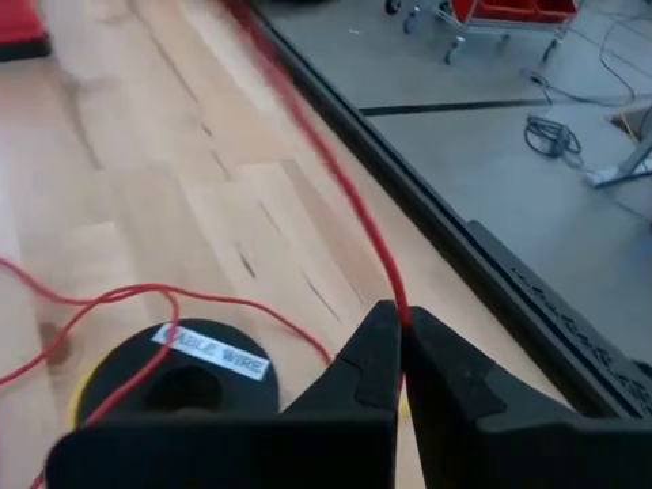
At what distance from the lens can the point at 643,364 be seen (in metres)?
1.281

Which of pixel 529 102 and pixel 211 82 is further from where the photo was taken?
pixel 529 102

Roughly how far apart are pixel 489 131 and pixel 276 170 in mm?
2101

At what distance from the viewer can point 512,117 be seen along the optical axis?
2.338 metres

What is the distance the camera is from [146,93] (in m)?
0.351

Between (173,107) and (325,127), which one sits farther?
(325,127)

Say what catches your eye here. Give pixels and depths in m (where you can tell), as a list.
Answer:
- black spool (184, 381): 0.169 m
- red cord (366, 223)

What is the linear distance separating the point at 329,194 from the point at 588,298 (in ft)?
4.794

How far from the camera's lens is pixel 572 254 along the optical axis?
1594mm

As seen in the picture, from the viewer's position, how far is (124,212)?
26.1 cm

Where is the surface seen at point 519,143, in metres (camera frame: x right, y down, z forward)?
(0.979, -0.511, 2.145)

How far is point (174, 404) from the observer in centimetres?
16.7

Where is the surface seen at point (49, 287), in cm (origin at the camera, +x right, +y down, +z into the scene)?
(-13.1, 2.0, 21.9)

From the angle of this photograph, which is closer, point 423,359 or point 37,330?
point 423,359

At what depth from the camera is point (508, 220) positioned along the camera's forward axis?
1.654m

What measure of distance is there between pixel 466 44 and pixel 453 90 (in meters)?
0.853

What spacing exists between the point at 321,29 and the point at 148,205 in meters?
2.591

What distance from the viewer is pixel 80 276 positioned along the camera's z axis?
226mm
